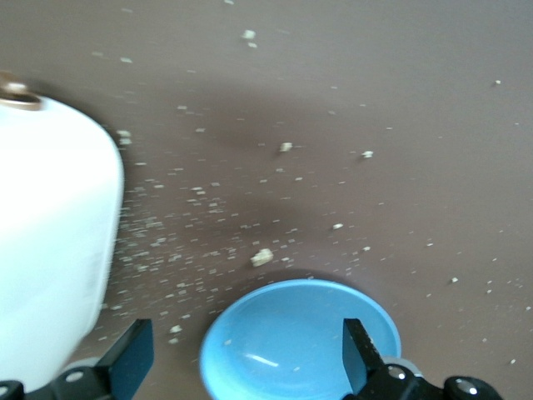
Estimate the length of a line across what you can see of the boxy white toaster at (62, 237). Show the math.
Physical span: about 20.3 cm
Edge pixels: (62, 103), (62, 367)
Span in pixels = 367 - 103 = 264 px
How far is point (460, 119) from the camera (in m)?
0.260
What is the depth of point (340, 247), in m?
0.300
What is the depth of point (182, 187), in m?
0.273
